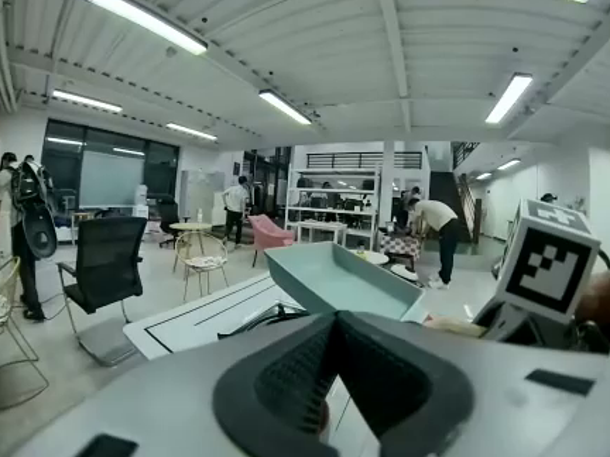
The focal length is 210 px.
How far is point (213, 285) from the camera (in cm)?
237.5
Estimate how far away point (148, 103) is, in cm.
284.8
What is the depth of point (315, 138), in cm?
457.7
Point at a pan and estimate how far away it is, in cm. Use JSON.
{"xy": [339, 274], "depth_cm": 36.9}
